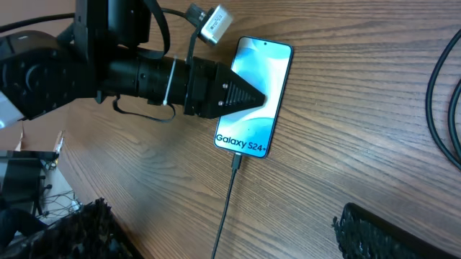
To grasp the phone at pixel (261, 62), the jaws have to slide right.
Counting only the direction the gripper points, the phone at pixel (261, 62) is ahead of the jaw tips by 0.268 m.
